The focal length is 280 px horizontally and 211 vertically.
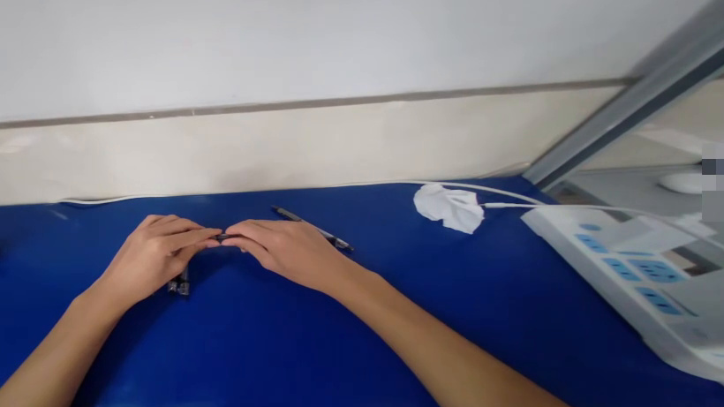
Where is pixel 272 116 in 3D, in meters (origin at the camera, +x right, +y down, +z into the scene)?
(-0.102, -0.150, 0.362)

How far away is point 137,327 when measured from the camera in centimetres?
24.0

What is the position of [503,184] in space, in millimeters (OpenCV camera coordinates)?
(212, -44, 653)

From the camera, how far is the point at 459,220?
0.512 m

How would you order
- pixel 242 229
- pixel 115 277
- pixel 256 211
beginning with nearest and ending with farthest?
pixel 115 277
pixel 242 229
pixel 256 211

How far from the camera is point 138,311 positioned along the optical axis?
25.1cm

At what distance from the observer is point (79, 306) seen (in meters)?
0.195

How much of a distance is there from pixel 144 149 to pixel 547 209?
22.31 inches

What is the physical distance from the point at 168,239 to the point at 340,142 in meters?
0.304

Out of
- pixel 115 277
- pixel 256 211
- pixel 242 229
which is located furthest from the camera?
pixel 256 211

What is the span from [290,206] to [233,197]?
10.7 centimetres

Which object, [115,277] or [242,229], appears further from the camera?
[242,229]

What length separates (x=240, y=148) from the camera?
38.5 cm

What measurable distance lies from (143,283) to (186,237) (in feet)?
0.251

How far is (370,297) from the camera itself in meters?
0.312

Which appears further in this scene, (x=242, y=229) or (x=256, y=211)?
(x=256, y=211)

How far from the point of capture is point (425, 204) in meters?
0.528

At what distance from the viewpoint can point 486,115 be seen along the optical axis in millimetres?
516

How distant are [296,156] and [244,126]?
0.104 metres

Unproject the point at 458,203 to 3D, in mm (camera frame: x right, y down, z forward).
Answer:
(113, 0, 483)

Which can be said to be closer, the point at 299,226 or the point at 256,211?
the point at 299,226

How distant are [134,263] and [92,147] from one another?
23.8cm

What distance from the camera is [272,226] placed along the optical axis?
317 mm
